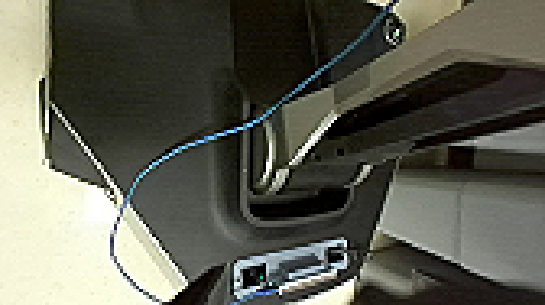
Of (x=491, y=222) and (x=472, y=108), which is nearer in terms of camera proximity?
(x=472, y=108)

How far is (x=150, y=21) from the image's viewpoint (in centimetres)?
39.2

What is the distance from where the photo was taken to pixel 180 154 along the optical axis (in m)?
0.387

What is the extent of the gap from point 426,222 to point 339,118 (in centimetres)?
64.6

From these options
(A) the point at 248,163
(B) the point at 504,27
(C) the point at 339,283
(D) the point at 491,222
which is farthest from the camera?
(D) the point at 491,222

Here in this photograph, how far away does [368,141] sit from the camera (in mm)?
284

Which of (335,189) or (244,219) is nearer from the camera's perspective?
(244,219)

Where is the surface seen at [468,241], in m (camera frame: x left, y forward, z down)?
(-0.481, 0.720, 0.219)

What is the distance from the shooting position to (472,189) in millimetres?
722

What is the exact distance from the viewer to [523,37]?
14.4 cm

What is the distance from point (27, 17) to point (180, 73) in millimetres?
406

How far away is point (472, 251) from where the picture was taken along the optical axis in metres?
0.714

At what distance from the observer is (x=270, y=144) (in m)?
0.365

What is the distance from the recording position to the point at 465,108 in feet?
0.615

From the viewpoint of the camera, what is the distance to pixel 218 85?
0.419 m

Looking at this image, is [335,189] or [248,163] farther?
[335,189]

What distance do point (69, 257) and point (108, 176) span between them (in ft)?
1.356

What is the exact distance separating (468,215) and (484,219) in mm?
36

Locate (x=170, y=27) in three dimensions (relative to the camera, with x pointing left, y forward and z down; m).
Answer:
(0.139, 0.401, -0.170)

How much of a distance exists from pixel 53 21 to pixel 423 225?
0.902 m

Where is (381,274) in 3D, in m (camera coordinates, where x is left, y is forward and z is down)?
(-0.348, 0.940, 0.389)

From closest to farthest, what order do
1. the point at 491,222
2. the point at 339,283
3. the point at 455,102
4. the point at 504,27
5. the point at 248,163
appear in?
the point at 504,27, the point at 455,102, the point at 248,163, the point at 339,283, the point at 491,222

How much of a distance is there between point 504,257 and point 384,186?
1.111ft
